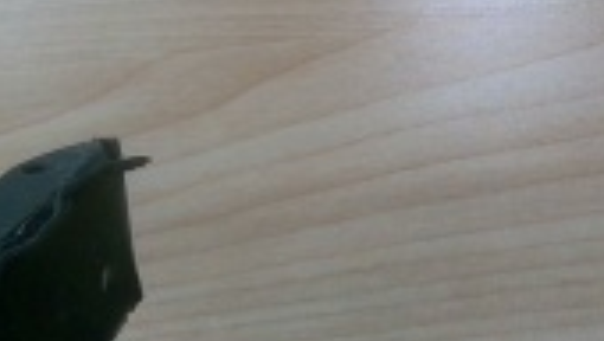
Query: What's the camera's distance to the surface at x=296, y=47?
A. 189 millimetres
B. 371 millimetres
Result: A
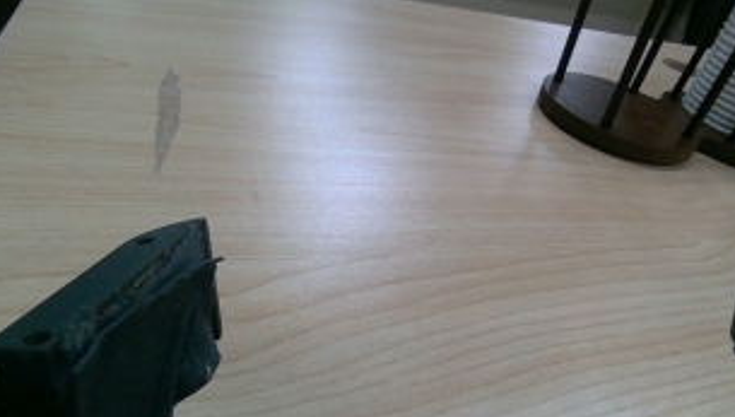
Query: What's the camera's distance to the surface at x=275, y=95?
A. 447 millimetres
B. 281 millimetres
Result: B
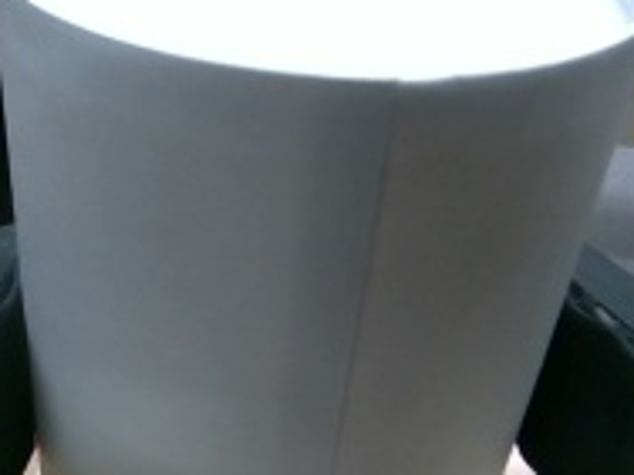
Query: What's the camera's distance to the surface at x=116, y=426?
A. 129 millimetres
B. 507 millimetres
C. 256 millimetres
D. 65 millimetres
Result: D
